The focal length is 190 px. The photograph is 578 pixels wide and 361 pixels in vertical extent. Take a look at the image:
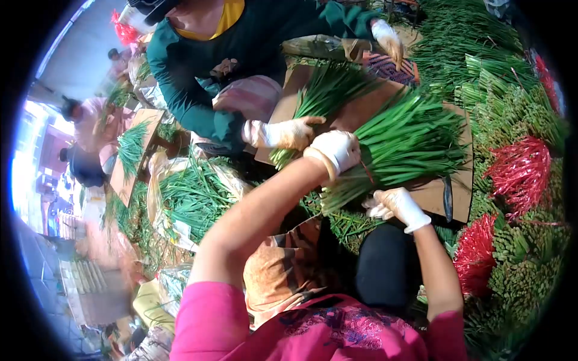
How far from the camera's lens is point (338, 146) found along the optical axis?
30.8cm

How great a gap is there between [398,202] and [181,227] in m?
0.748

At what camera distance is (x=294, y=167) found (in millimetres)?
300

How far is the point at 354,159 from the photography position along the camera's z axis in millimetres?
332

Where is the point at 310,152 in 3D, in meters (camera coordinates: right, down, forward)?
(0.026, -0.050, 0.319)

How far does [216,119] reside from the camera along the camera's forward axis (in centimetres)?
39.1

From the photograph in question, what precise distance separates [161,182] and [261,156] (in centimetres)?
58.5

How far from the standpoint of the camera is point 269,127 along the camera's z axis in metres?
0.434

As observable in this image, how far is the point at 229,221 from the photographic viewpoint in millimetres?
235

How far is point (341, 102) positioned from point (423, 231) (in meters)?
0.413

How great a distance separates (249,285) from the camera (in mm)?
395

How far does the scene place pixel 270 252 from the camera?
1.341 feet

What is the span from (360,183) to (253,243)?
26.2 cm

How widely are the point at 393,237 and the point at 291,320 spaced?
0.941ft

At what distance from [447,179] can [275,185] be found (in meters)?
0.465

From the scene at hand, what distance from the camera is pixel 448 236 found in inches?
19.34

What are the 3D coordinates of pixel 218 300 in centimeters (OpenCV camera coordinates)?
(-8.6, 13.1, 16.0)

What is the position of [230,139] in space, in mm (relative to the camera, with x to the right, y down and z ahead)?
(-152, -98, 408)
